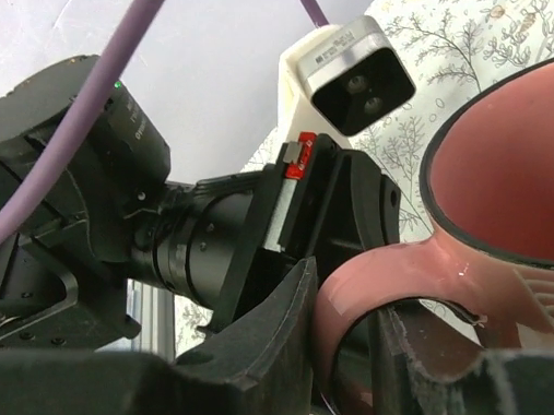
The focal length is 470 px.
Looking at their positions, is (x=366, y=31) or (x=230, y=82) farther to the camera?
(x=230, y=82)

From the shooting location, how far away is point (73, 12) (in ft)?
1.514

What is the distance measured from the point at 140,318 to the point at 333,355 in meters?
0.578

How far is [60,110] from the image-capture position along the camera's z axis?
7.18 inches

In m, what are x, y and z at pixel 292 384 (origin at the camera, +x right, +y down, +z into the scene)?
(0.003, 0.031, 0.083)

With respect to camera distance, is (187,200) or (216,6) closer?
(187,200)

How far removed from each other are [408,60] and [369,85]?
0.175 metres

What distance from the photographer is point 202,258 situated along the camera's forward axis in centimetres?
20.9

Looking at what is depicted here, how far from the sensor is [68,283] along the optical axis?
0.232 metres

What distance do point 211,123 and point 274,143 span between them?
0.098 meters

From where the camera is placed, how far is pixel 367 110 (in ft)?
0.721

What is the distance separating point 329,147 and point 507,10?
7.60 inches

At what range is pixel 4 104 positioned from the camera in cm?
20.7

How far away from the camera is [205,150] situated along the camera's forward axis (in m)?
0.581

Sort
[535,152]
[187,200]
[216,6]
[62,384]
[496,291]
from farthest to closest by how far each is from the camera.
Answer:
1. [216,6]
2. [187,200]
3. [535,152]
4. [496,291]
5. [62,384]

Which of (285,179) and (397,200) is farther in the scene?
(397,200)

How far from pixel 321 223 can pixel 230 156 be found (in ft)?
1.378

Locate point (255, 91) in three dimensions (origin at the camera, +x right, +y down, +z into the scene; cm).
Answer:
(-2.2, -13.0, 53.7)

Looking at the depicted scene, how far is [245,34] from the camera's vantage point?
1.620ft

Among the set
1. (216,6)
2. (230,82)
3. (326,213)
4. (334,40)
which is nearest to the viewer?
(326,213)

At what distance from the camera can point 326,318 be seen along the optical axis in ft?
0.358

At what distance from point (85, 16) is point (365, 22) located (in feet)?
1.161

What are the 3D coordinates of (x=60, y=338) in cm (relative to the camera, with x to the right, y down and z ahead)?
(-10.1, 6.2, 23.9)
